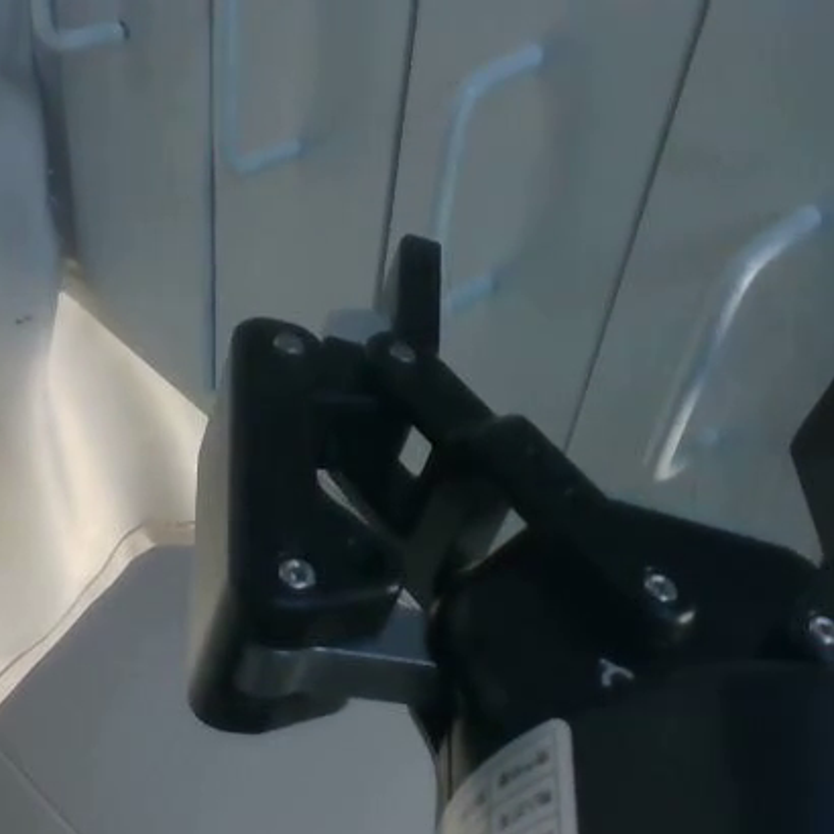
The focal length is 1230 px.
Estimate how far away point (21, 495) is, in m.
0.56
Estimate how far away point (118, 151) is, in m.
0.43
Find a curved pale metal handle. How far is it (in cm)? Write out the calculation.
Pixel: (796, 224)
Edges: (657, 451), (787, 216)
Apparent span = sqrt((787 - 657)**2 + (451 - 216)**2) = 269 px
Actual span ~ 5.7 cm
Depth = focal length * actual span / apparent span = 1230 * 5.7 / 269 = 26.1 cm
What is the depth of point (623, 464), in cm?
33.2
